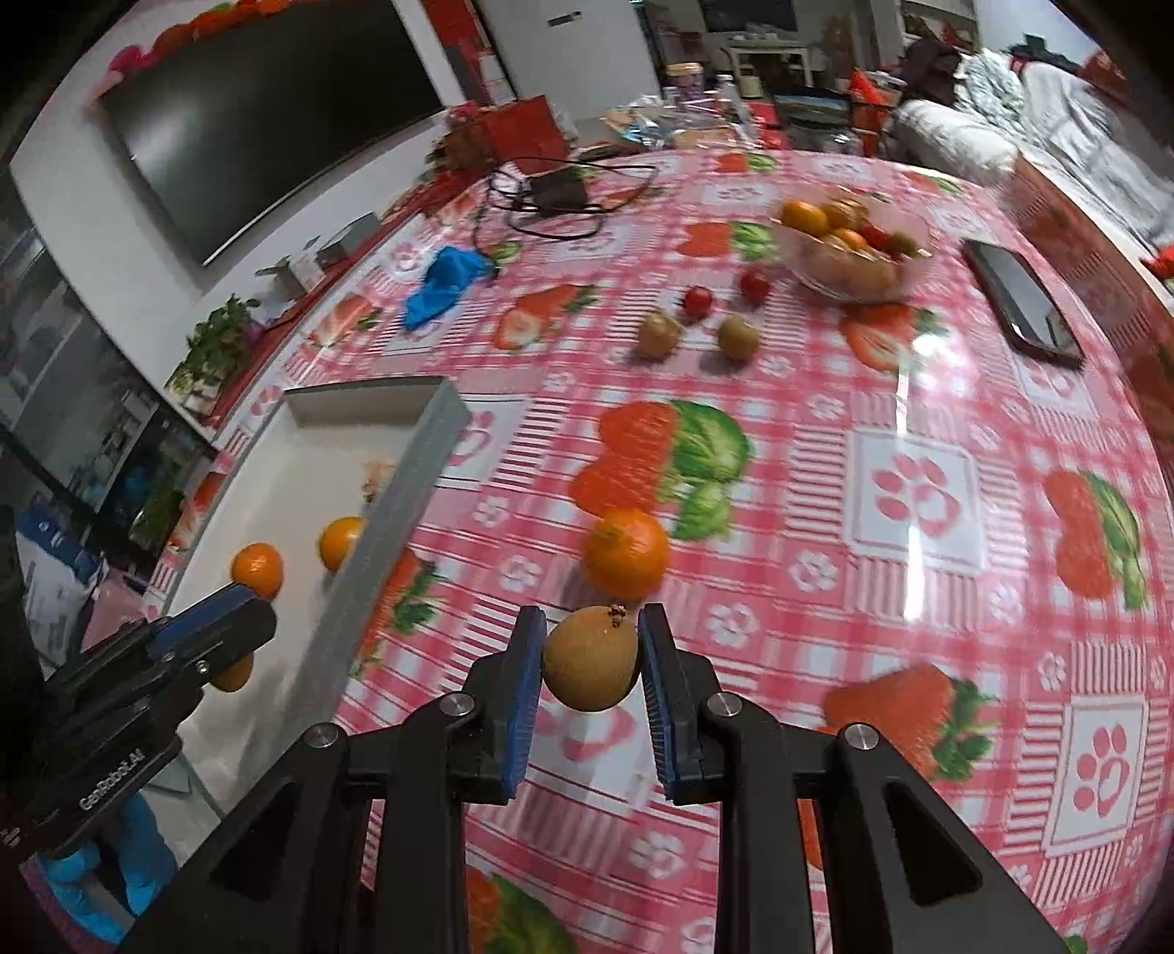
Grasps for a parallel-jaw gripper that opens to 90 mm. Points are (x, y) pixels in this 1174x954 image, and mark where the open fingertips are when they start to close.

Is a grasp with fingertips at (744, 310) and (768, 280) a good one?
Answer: No

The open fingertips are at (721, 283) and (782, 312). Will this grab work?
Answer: Yes

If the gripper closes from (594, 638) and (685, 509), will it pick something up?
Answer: Yes

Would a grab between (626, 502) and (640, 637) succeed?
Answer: Yes

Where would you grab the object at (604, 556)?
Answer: [[568, 594], [693, 536]]

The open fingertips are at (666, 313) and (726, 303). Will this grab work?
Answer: Yes

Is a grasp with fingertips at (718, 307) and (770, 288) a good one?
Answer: No

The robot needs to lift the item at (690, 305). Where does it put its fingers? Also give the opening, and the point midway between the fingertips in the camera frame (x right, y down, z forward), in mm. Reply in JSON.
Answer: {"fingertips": [[670, 315], [725, 305]], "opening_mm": 37, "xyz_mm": [68, -123, 267]}

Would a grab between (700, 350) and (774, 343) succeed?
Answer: Yes

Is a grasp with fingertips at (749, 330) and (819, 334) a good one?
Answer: No

